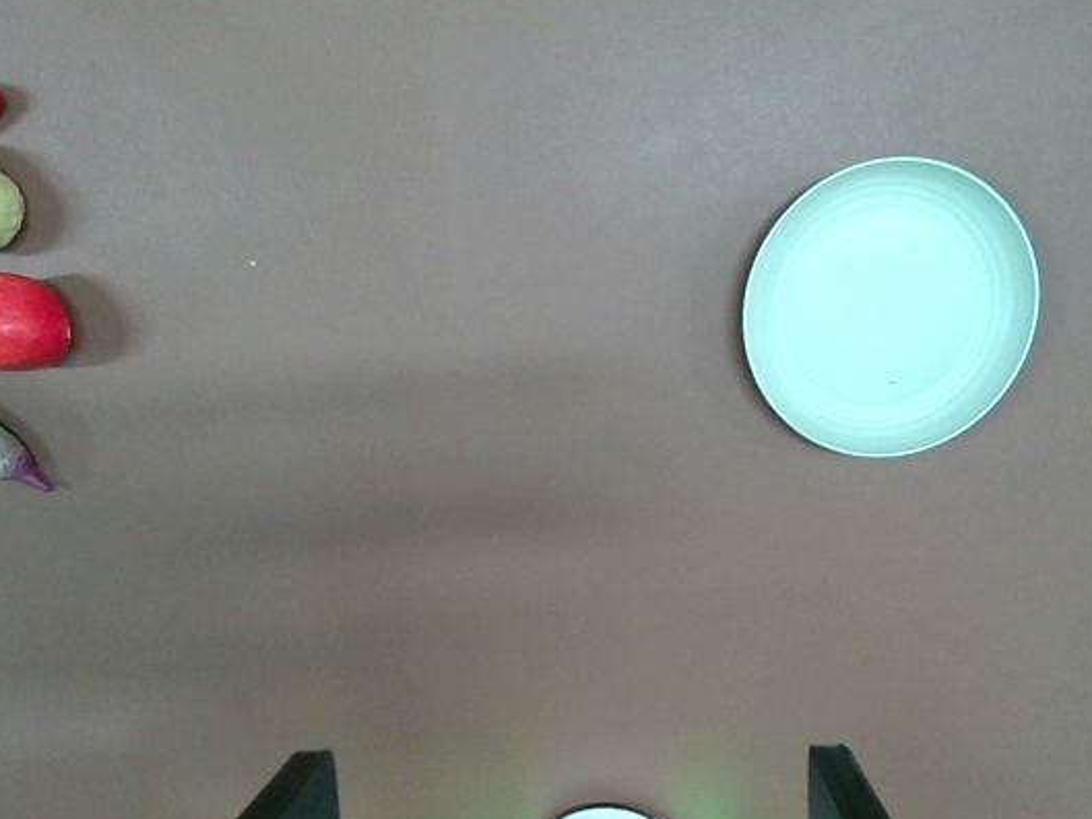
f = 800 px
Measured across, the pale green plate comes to 22.6 cm.
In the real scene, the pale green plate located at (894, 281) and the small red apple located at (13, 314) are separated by 64.7 cm, point to point.
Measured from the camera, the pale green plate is 61.6 cm away.
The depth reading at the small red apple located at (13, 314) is 56.3 cm.
